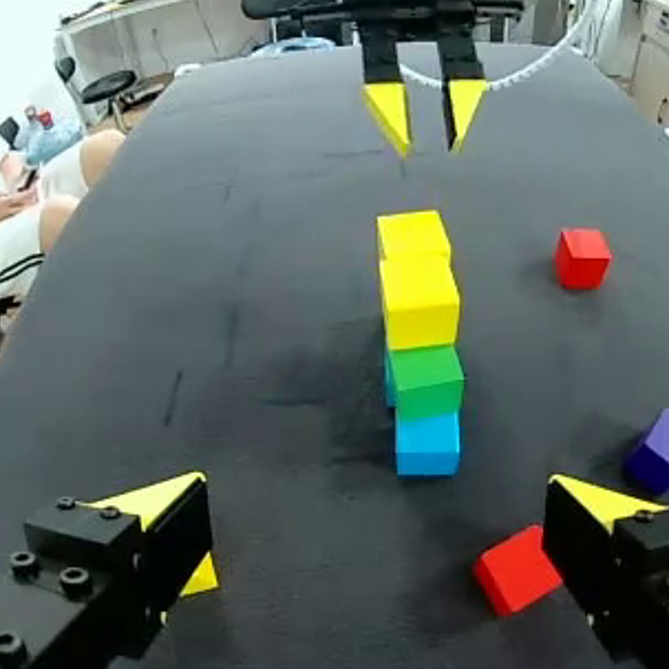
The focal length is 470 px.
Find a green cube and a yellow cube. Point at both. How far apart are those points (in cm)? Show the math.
Green cube: pixel (429, 378), depth ≈ 20.1 cm
Yellow cube: pixel (420, 292), depth ≈ 19.4 cm
Offset in the image plane ≈ 3.7 cm
Depth offset = 20.1 − 19.4 = 0.7 cm
Distance = √(offset in the image plane² + depth offset²) = √(3.7² + 0.7²) = 3.8 cm
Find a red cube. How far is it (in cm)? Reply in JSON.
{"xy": [517, 572], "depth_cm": 16.8}
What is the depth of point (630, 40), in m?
1.83
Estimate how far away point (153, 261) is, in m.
0.35
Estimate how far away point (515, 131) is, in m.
0.46
